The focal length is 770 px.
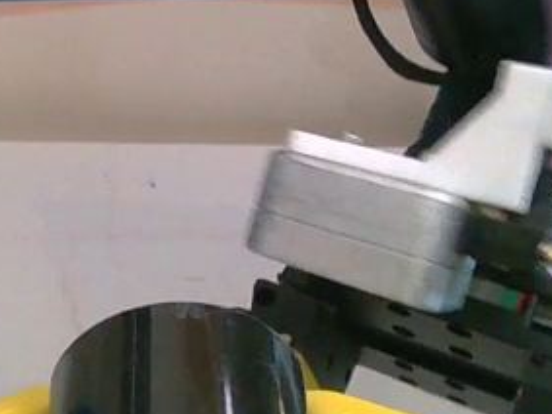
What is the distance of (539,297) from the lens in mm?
197

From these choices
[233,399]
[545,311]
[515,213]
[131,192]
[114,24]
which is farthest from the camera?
[114,24]

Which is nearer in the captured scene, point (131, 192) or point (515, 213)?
point (515, 213)

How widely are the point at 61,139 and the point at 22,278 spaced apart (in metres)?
0.260

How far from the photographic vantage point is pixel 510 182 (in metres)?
0.152

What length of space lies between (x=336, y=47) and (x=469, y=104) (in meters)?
0.497

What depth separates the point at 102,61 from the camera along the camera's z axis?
74.8 cm

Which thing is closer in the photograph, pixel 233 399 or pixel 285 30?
pixel 233 399

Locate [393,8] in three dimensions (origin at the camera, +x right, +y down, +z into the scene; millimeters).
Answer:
(103, -178, 693)

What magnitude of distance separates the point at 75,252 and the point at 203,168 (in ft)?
0.485

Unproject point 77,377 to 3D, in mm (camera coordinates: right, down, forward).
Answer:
(-19, 16, 73)

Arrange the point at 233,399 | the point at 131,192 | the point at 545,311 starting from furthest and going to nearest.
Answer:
the point at 131,192, the point at 545,311, the point at 233,399

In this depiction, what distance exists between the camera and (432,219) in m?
0.150

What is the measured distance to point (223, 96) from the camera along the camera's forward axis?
761 mm

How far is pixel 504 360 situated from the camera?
20.1 cm

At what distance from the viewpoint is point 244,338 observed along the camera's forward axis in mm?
75

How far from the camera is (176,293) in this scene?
570 mm

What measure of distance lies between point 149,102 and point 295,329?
23.26 inches

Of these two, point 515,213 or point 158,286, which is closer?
point 515,213

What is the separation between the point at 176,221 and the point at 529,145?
19.62 inches

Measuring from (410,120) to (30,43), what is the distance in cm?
38.5

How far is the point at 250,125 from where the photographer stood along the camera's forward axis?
779mm

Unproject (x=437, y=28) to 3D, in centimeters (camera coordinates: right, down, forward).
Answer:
(4.5, -5.0, 21.9)
